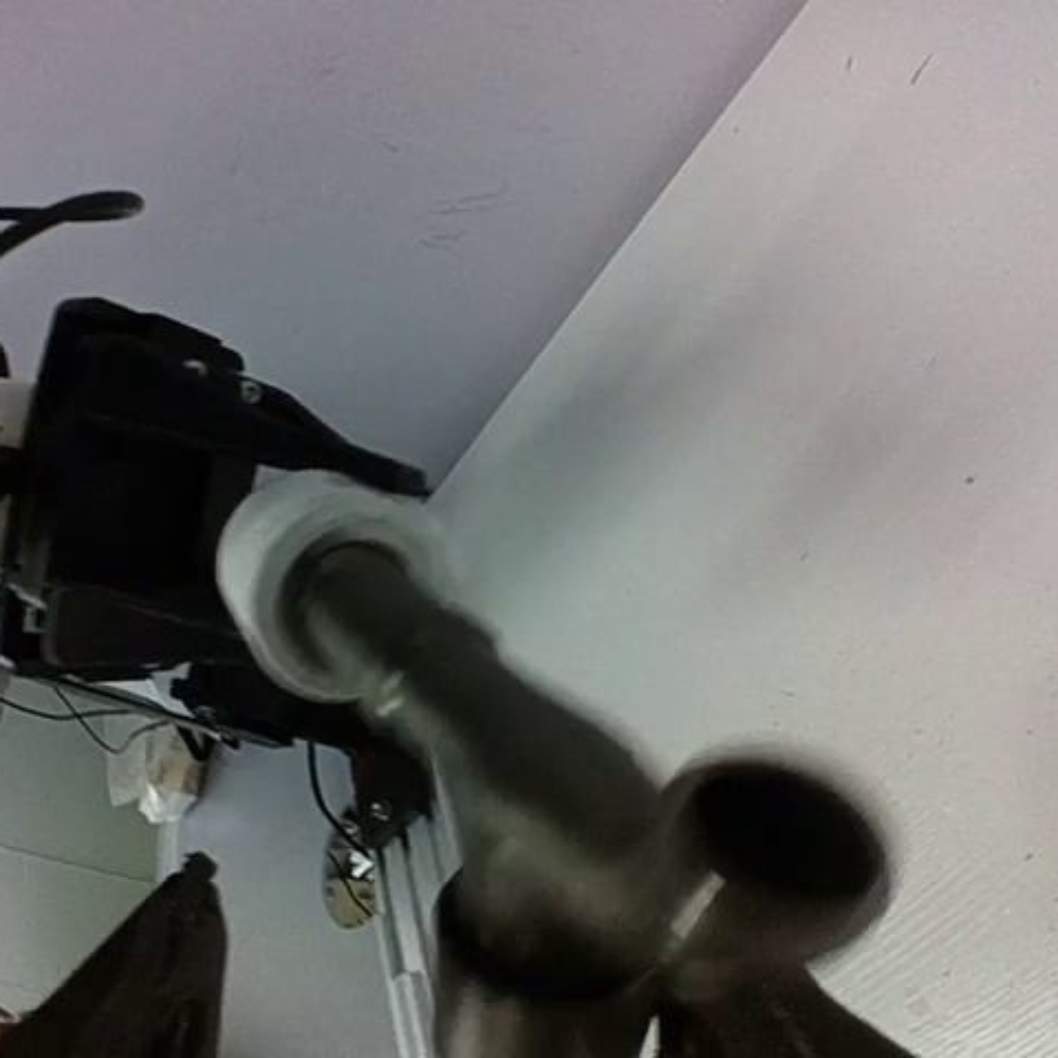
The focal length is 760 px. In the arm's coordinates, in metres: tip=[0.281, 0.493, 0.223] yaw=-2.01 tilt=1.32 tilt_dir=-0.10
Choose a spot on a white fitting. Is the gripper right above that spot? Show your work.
White fitting: pixel (305, 512)
Spot straight below the gripper: (952, 918)
Offset right in the picture ≈ -0.007 m
Offset up in the picture ≈ 0.064 m
Picture right, in the arm's axes = (cos(yaw), sin(yaw)) = (cos(-2.01), sin(-2.01)) = (-0.425, -0.905)
Picture up, in the arm's axes = (-sin(yaw), cos(yaw)) = (0.905, -0.425)
Move = offset right · picture right + offset up · picture up = -0.007 · (-0.425, -0.905) + 0.064 · (0.905, -0.425) = (0.061, -0.021) m
New position = tip + move = (0.281, 0.493) + (0.061, -0.021) = (0.342, 0.472) m
Length of the move = √(0.061² + (-0.021)²) = 0.065 m
Lined up (within 0.02 m)? 0.065 ≥ 0.02, so no
